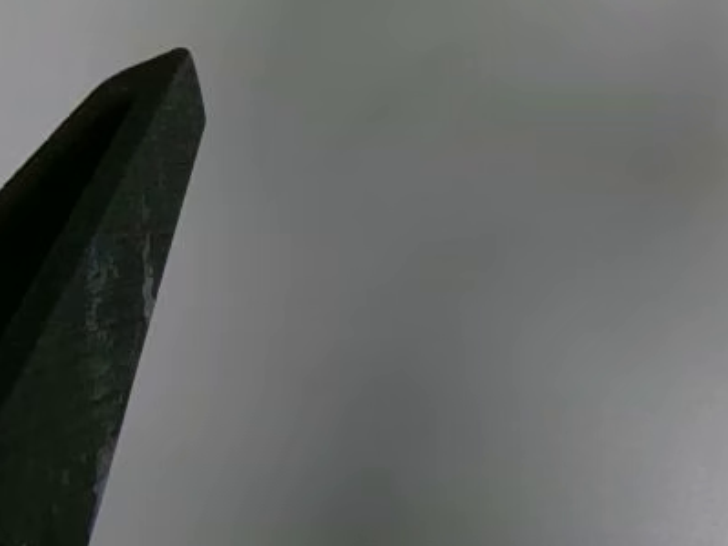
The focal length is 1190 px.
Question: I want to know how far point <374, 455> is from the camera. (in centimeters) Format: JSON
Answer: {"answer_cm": 26.0}

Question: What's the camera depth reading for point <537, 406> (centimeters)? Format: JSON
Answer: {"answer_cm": 25.2}

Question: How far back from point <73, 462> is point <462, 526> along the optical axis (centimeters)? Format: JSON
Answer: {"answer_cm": 16.2}

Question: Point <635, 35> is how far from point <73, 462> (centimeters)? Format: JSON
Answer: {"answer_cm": 18.5}

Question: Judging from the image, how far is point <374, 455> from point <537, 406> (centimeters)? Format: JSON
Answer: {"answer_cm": 3.6}

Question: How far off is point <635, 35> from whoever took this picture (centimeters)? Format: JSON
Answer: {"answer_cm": 24.7}

